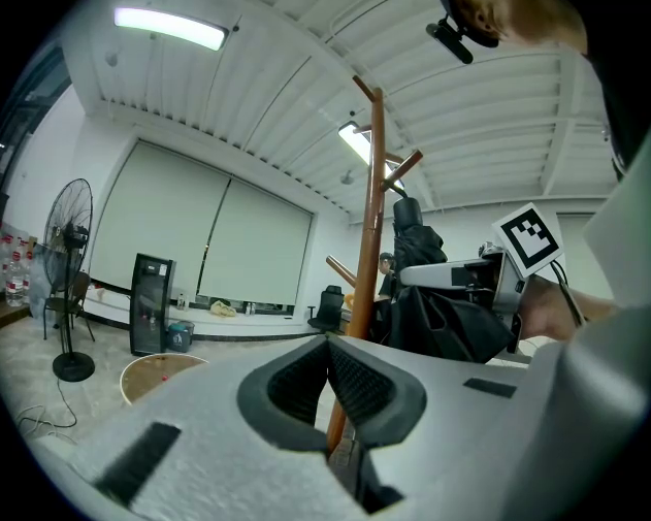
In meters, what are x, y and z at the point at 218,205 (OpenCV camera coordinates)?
(-1.687, -0.856, 2.091)

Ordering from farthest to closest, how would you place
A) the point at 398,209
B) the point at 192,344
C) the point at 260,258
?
the point at 260,258, the point at 192,344, the point at 398,209

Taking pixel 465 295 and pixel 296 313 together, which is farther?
pixel 296 313

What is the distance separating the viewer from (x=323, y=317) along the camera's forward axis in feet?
9.885

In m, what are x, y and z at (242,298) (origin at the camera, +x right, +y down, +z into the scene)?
(-1.385, 0.644, 2.404)

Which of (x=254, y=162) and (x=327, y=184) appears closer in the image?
(x=254, y=162)

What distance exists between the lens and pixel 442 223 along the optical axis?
233.5 cm

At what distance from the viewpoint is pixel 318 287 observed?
318.0 centimetres

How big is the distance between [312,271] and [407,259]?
2.914m

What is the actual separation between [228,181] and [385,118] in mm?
2416

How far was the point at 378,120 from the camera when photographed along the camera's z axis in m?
0.274

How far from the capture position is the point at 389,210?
9.868 feet

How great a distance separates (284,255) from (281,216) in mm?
751

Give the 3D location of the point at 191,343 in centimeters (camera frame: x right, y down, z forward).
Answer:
(-179.7, 111.4, 156.4)

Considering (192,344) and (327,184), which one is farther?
(327,184)

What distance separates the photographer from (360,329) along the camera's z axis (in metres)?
0.211

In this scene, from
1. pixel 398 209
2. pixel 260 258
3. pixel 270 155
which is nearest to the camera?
pixel 398 209

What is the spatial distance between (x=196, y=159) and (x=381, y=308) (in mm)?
3068

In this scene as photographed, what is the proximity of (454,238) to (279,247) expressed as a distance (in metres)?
3.092

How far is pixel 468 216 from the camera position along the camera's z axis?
199.4cm

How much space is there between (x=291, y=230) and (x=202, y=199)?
1.643m

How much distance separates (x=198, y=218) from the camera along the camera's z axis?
6.271 ft

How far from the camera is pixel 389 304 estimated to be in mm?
194
